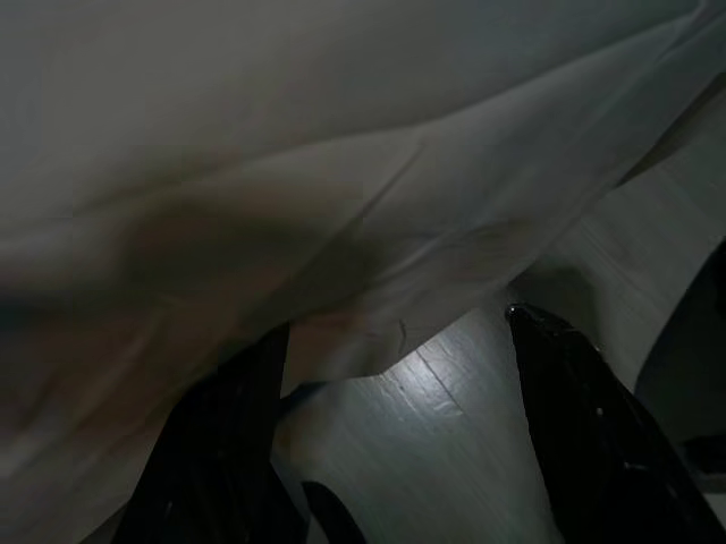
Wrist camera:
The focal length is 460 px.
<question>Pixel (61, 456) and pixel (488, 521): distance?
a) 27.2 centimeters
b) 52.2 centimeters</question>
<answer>b)</answer>
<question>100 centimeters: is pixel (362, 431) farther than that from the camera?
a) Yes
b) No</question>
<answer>b)</answer>
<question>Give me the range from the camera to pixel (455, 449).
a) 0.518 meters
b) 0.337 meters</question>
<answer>a)</answer>
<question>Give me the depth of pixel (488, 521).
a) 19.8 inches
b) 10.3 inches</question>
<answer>a)</answer>
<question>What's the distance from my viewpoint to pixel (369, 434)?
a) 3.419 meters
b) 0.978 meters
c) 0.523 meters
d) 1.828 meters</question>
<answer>c)</answer>
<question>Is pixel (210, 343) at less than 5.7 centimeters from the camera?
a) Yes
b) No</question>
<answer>b)</answer>
